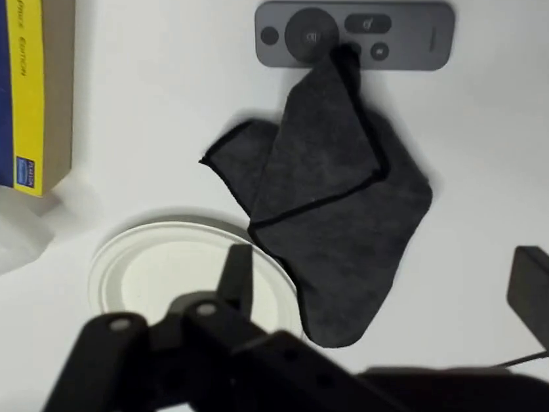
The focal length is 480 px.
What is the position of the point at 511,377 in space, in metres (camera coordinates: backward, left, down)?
(-0.092, -0.046, 0.033)

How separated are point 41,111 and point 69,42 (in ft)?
0.19

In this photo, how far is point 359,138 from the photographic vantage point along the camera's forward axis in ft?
1.17

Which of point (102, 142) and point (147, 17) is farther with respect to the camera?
point (102, 142)

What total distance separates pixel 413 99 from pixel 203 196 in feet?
0.65

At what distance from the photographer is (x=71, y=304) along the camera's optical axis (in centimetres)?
53.8

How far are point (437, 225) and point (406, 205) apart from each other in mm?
47

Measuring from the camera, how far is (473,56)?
1.123 ft

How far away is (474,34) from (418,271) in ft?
0.71

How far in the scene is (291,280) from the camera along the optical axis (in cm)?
45.1

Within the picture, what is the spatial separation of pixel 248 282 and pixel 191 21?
27.4 cm

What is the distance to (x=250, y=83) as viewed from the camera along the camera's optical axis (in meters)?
0.38

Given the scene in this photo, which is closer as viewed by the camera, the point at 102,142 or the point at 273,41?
the point at 273,41

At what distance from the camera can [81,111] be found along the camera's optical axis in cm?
41.0

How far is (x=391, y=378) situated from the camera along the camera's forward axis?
0.10 metres

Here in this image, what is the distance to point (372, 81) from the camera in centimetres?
36.3

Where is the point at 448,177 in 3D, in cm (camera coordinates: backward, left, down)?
(-39.4, -14.4, -2.4)

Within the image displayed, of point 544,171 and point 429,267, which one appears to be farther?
point 429,267

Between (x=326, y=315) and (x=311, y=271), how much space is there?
0.06 m

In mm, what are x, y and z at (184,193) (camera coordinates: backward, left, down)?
(-439, 81, -11)

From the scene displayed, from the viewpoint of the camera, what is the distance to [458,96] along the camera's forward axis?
0.36m

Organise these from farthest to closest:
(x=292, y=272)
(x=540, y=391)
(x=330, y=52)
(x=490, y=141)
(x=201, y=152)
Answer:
(x=292, y=272), (x=201, y=152), (x=490, y=141), (x=330, y=52), (x=540, y=391)

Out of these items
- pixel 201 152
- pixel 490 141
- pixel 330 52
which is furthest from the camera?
pixel 201 152
